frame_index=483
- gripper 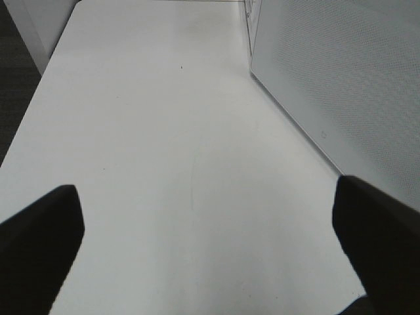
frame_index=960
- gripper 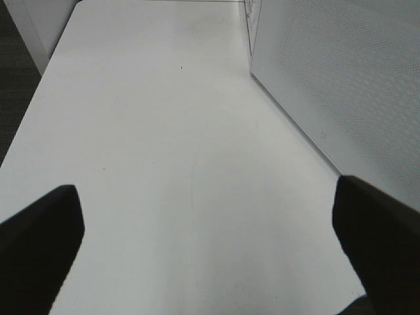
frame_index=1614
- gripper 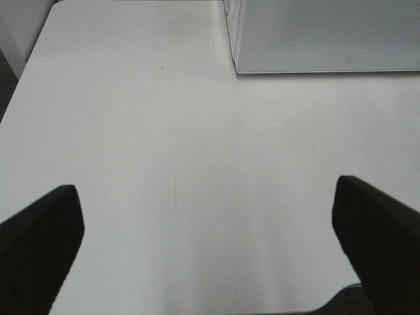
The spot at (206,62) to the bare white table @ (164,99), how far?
5 inches
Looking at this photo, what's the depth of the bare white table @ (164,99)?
21 inches
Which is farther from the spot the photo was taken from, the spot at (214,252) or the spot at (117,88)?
the spot at (117,88)
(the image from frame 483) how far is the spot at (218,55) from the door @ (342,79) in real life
11 inches
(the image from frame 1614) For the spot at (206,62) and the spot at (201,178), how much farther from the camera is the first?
6 inches
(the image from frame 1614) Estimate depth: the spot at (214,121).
19 inches
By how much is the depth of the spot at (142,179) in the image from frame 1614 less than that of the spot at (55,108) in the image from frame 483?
3 inches
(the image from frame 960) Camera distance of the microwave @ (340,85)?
14 inches
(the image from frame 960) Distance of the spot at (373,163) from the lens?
14 inches
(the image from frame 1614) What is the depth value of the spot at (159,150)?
18 inches
